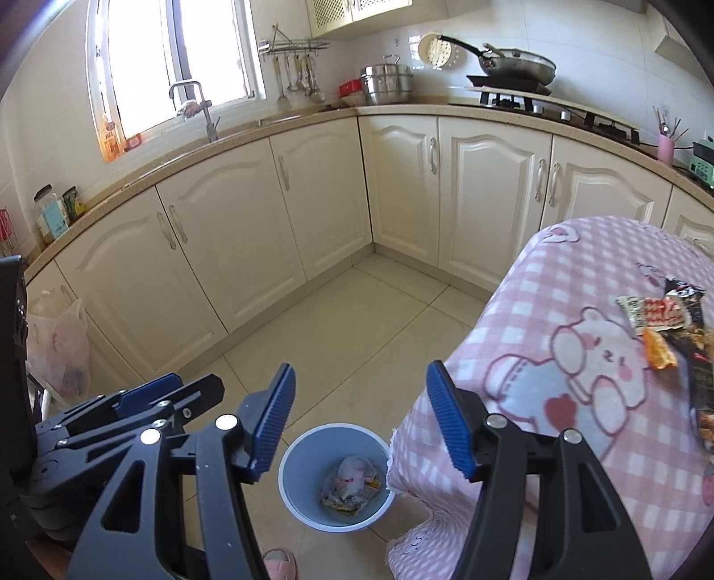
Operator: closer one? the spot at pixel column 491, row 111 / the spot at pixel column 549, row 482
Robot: the spot at pixel column 549, row 482
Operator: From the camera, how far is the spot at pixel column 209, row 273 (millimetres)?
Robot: 892 mm
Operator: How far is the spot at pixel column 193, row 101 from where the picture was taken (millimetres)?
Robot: 817 mm
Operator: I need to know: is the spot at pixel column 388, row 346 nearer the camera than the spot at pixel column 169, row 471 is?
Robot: no
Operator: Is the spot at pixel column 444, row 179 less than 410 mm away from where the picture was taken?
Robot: no
